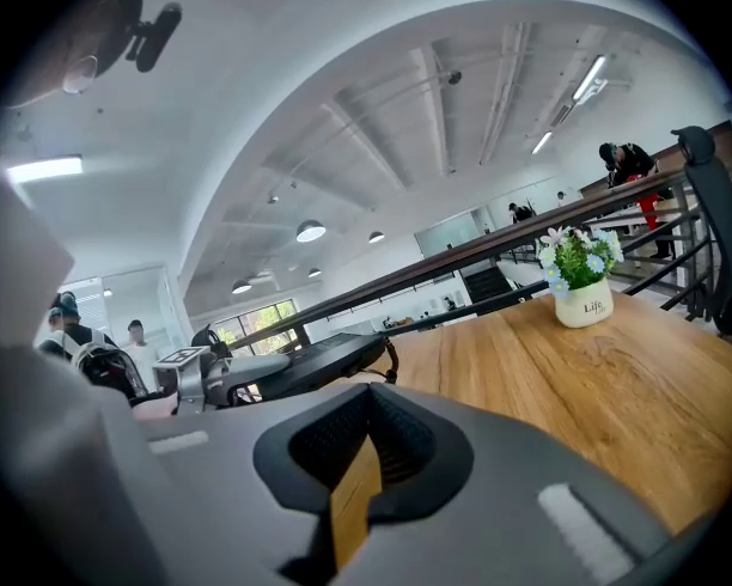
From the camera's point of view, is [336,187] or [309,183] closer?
[309,183]

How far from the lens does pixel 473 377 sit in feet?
0.994

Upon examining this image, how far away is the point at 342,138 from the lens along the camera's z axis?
2.743 meters

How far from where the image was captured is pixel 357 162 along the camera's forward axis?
3582 mm

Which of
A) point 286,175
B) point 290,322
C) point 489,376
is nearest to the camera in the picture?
point 489,376

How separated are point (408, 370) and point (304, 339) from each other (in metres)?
0.786

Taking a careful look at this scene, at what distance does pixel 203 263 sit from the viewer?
4055 mm

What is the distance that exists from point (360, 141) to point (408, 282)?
12.299ft

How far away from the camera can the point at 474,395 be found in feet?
0.851

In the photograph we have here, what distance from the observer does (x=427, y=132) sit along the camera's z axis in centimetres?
316.9

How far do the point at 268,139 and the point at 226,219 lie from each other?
3388 millimetres

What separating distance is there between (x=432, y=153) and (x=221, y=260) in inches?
262.70

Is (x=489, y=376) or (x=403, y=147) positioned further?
(x=403, y=147)

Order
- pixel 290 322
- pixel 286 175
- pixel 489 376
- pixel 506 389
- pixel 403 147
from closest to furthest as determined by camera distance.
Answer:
pixel 506 389 < pixel 489 376 < pixel 290 322 < pixel 286 175 < pixel 403 147

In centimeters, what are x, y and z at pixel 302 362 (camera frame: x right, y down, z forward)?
(-8.7, 9.4, 22.8)

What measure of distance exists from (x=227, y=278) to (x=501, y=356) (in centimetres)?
699.0

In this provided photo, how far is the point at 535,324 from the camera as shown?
1.110ft

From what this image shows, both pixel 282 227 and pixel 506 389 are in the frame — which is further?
pixel 282 227

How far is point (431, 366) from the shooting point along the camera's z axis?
15.98 inches

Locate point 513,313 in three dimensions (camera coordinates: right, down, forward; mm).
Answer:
(431, 61, 437)

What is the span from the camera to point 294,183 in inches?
115.47

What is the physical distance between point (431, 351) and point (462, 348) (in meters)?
0.091

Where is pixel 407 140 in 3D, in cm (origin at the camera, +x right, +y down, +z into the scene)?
(92.1, -348.7, 334.9)
